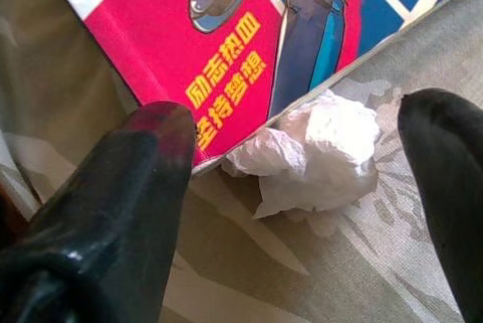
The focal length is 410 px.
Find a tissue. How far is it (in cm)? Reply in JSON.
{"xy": [313, 164], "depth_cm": 10.2}
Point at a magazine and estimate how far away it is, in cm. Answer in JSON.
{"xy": [224, 9], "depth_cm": 10.7}
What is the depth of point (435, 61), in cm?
11.9
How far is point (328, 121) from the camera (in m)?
0.102
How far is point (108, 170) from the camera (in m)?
0.063
